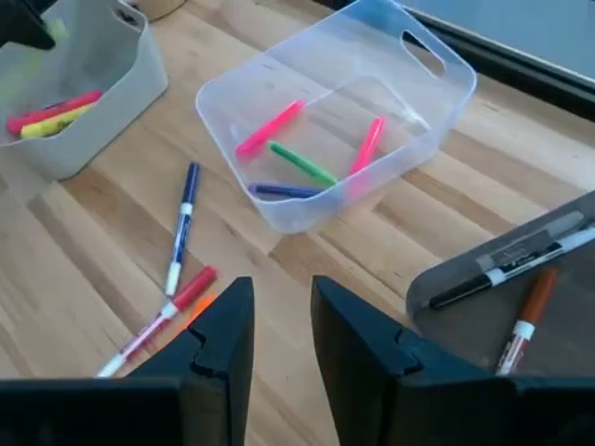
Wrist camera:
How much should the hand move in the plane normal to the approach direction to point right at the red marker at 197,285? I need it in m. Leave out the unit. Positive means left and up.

[0.054, -0.121]

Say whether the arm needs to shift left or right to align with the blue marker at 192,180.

left

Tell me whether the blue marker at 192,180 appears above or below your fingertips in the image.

above

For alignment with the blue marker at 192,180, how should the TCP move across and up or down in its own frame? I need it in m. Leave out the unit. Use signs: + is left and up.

[0.065, -0.045]

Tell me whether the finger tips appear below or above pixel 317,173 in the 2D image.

below

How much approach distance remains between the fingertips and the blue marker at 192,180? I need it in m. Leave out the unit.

0.295

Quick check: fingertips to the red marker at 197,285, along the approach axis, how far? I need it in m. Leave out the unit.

0.218

